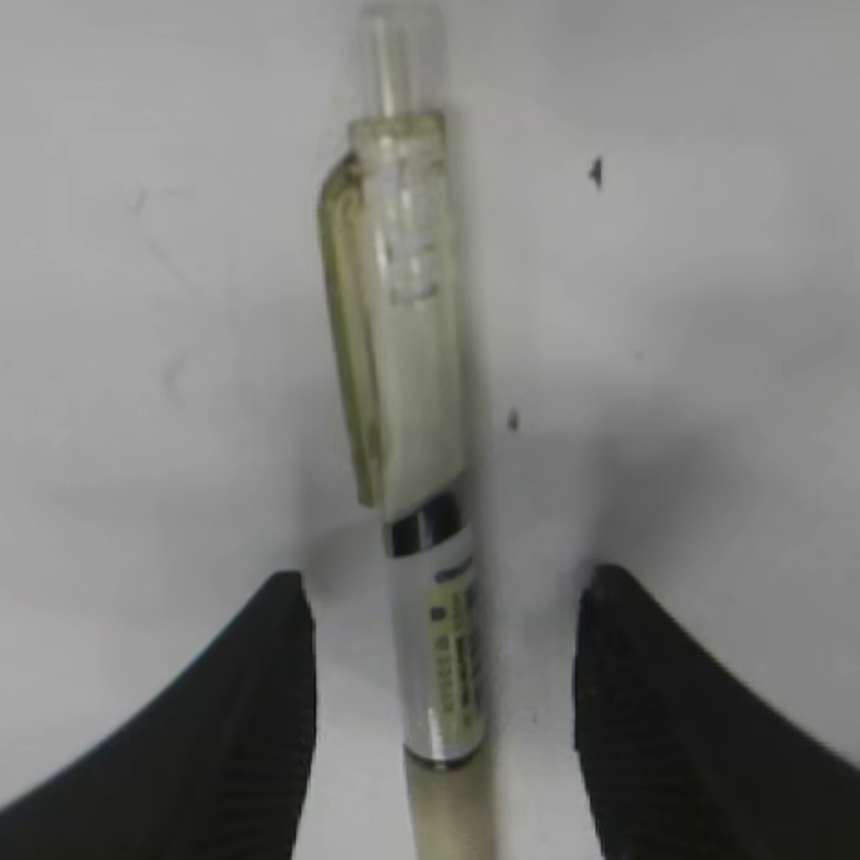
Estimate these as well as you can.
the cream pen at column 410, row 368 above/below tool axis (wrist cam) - Up: 0.033 m
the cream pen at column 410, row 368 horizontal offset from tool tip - Left: 0.004 m
